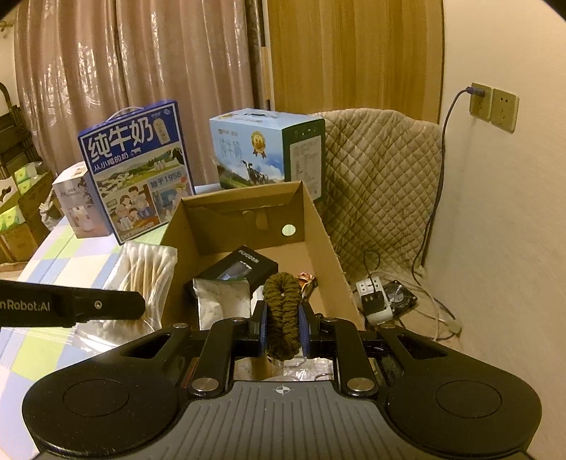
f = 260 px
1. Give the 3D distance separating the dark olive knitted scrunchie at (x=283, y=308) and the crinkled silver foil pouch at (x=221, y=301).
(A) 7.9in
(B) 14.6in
A
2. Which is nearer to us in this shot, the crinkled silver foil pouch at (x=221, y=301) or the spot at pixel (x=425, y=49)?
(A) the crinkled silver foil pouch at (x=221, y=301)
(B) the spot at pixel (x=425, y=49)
A
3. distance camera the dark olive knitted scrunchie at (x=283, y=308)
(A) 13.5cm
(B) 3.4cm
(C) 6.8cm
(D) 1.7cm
A
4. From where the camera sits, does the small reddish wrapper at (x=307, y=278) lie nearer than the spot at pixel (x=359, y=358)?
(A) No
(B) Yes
A
